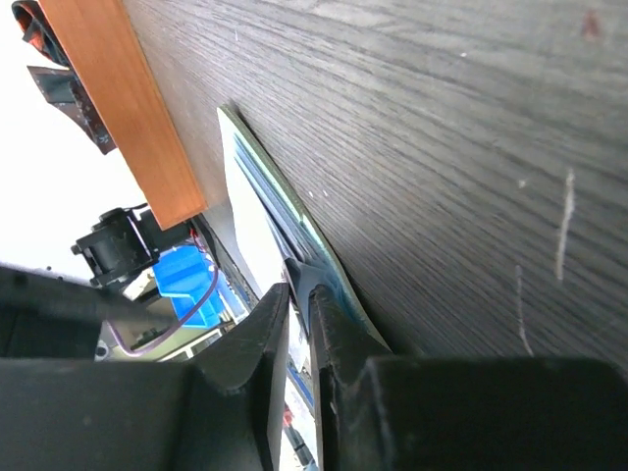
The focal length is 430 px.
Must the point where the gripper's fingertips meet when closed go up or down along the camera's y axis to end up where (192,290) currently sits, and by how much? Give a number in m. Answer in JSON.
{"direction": "down", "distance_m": 0.101}

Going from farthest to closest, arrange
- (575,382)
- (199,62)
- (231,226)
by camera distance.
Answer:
(231,226) > (199,62) > (575,382)

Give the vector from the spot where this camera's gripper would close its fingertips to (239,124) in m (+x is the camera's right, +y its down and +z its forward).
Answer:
(-0.022, -0.061, 0.008)

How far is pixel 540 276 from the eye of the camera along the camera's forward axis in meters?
0.06

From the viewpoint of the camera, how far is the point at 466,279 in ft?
0.26

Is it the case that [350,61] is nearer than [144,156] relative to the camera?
Yes

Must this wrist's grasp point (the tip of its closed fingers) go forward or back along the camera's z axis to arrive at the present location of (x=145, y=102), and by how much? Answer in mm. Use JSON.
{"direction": "forward", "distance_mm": 180}

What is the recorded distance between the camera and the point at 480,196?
0.211 ft

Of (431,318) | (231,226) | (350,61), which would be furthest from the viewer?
(231,226)

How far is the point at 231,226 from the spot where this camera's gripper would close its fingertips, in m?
0.20

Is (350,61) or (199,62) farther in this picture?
(199,62)

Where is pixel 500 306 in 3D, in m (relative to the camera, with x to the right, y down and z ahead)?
(0.032, 0.012, 0.073)

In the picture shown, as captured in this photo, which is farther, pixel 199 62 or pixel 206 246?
pixel 206 246

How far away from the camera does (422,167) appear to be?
0.07m

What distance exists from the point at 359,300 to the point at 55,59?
0.48 metres

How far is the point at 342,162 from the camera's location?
101mm

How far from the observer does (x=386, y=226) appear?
0.10 meters

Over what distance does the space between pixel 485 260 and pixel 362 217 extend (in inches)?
1.55

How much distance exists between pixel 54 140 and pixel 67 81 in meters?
0.46

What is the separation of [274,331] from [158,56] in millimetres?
223

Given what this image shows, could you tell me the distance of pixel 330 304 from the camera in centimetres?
11.8

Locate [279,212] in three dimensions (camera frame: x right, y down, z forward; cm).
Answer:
(-1.3, -0.8, 15.4)

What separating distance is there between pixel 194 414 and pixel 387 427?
21 mm

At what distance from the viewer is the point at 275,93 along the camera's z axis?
0.388 feet

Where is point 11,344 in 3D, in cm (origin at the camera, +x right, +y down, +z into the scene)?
(-15.9, 5.8, 21.8)

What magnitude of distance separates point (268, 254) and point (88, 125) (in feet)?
1.29

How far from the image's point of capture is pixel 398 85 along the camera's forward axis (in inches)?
2.72
